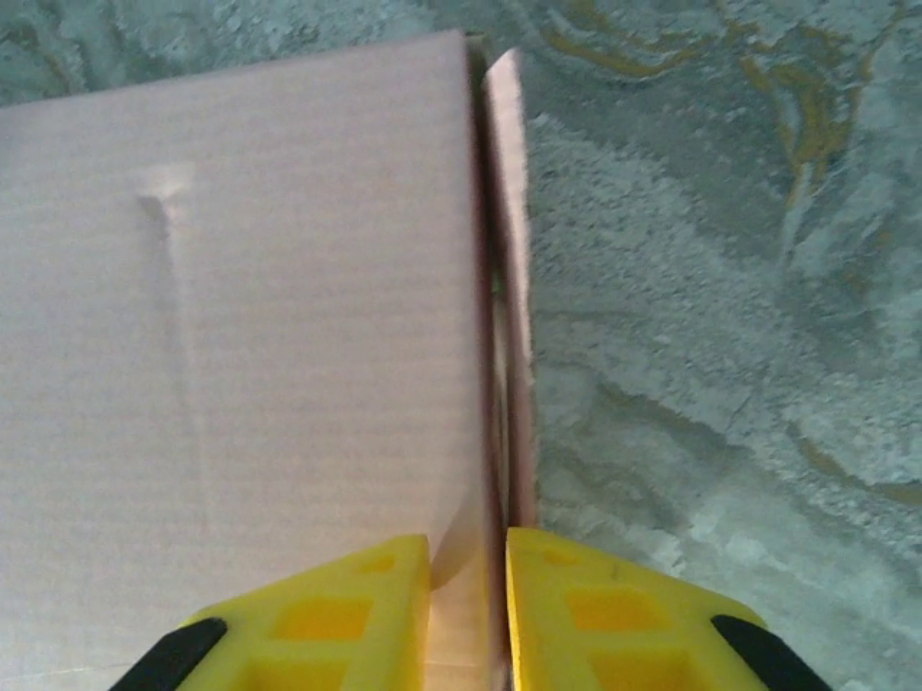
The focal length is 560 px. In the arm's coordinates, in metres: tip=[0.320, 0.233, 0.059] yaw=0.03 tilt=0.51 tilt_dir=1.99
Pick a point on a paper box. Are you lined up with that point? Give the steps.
Paper box: at (245, 317)
Spot straight below the gripper: (472, 553)
Gap right in the picture ≈ -0.044 m
Gap up in the picture ≈ 0.042 m
Picture right, in the arm's axes = (cos(yaw), sin(yaw)) = (cos(0.03), sin(0.03)) = (1.000, 0.030)
Picture up, in the arm's axes = (-sin(yaw), cos(yaw)) = (-0.030, 1.000)
Move = gap right × picture right + gap up × picture up = -0.044 × (1.000, 0.030) + 0.042 × (-0.030, 1.000) = (-0.045, 0.041) m
New position = tip + move = (0.320, 0.233) + (-0.045, 0.041) = (0.275, 0.274) m
Distance to move = √((-0.045)² + 0.041²) = 0.061 m
Lined up (within 0.02 m)? 0.061 ≥ 0.02, so no
